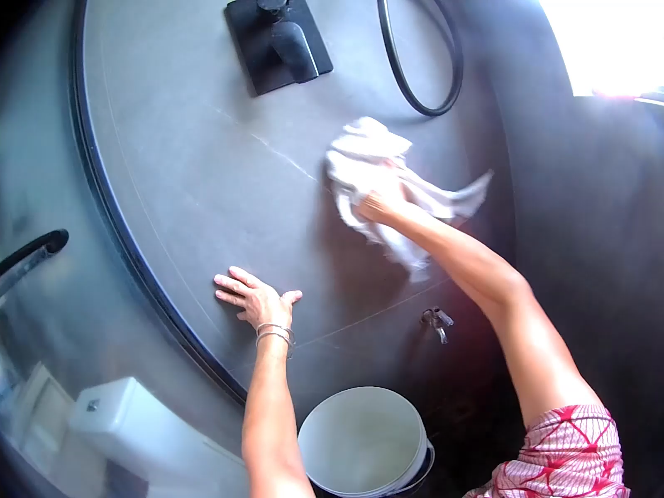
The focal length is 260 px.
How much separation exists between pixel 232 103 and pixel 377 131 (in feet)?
0.788

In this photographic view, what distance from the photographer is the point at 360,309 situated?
52.7cm

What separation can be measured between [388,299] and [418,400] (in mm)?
403

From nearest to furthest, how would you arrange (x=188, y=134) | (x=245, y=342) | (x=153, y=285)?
(x=188, y=134) → (x=153, y=285) → (x=245, y=342)

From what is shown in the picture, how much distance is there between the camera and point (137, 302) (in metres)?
0.399

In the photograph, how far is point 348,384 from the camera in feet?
1.972

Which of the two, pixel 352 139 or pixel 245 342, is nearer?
pixel 352 139

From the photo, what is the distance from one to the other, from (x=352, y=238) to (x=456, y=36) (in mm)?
479

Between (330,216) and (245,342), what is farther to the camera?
(245,342)

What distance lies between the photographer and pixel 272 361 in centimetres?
32.8

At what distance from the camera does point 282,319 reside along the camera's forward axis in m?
0.387

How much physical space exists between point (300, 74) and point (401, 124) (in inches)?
7.85

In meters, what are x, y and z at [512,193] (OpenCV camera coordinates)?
(0.429, -0.135, 0.491)

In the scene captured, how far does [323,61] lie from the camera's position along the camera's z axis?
0.334 metres

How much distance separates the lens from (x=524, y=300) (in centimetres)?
22.5

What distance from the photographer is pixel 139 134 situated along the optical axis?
1.042ft

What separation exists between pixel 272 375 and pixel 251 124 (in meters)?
0.377

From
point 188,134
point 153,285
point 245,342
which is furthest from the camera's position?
point 245,342

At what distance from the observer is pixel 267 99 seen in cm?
35.0

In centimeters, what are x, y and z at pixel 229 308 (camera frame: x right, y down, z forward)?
(-20.2, 11.6, 46.4)

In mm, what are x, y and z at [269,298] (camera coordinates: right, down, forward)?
(-104, 80, 408)

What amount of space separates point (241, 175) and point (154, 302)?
0.298 metres
